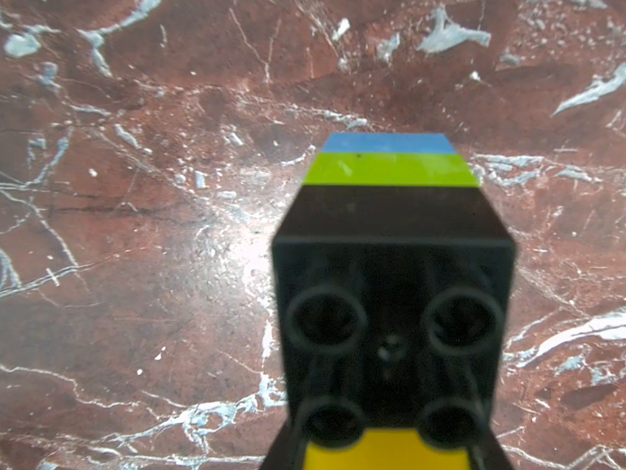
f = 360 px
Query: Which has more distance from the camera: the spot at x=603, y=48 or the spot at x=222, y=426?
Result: the spot at x=222, y=426
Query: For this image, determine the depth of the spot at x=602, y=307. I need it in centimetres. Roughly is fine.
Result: 15 cm from the camera.
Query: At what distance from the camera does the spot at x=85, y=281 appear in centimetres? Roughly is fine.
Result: The spot at x=85, y=281 sits about 20 cm away.
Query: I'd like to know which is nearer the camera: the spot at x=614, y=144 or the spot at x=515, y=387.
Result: The spot at x=614, y=144.
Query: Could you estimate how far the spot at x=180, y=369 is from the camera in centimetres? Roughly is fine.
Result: The spot at x=180, y=369 sits about 21 cm away.
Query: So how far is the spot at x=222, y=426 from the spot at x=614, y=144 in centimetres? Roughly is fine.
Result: Approximately 24 cm.
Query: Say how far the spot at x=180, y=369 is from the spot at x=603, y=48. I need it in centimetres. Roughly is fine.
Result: Around 24 cm, point to point.
